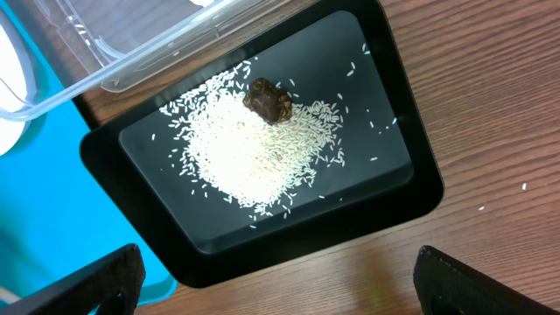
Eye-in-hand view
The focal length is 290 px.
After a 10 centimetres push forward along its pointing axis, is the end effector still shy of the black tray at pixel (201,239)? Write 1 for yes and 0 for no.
1
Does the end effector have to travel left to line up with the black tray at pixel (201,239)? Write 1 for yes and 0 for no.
1
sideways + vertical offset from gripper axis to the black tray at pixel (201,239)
left by 8.7 centimetres, then down by 14.8 centimetres
